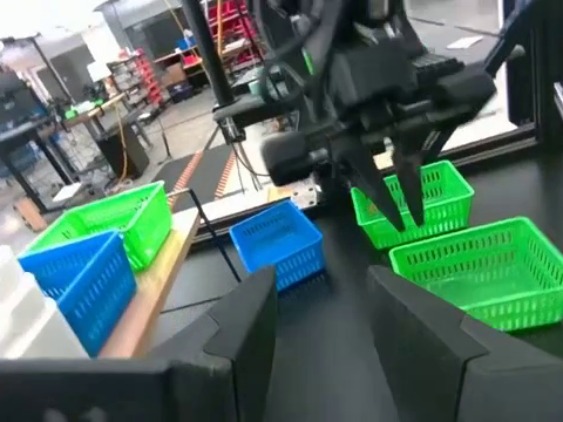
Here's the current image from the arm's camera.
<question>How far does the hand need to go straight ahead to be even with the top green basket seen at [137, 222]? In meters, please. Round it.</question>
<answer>0.28 m</answer>
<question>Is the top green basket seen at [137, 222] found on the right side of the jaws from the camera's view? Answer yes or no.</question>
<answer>No</answer>
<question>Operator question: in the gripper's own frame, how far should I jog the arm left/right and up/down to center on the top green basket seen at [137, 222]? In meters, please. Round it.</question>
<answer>Left by 0.17 m, down by 0.09 m</answer>
